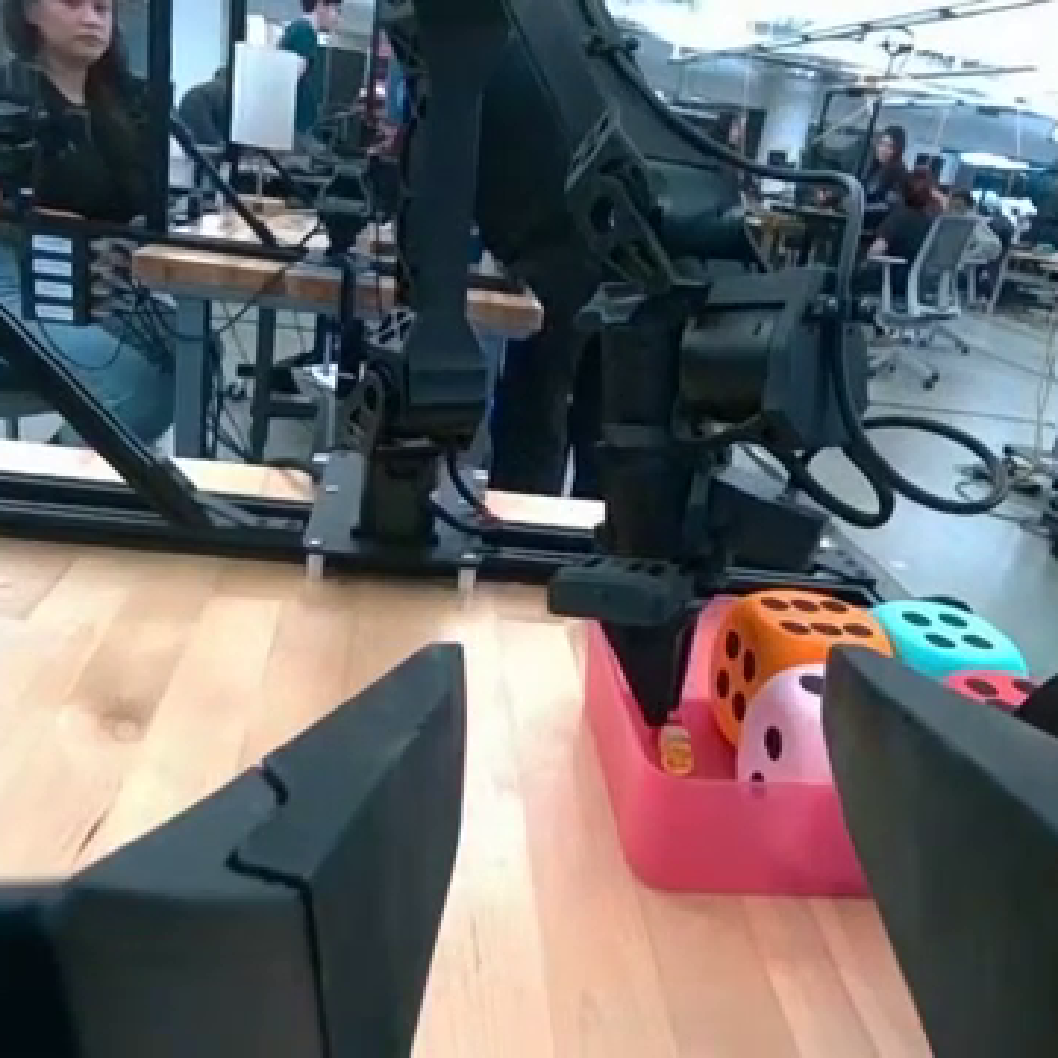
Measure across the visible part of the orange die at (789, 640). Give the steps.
Physical size ≈ 9.1 cm
Edge pixels: (712, 685), (850, 606)
Apparent size = √((850 - 712)² + (685 - 606)²) = 159 px
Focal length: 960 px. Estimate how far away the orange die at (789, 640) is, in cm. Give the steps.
Distance = focal length · physical size / apparent size = 960 · 9.1 / 159 = 54.9 cm
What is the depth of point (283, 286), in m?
1.801
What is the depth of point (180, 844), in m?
0.062
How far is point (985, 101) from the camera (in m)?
4.920
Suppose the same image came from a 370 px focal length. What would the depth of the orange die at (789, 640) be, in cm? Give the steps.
Distance = focal length · physical size / apparent size = 370 · 9.1 / 159 = 21.2 cm
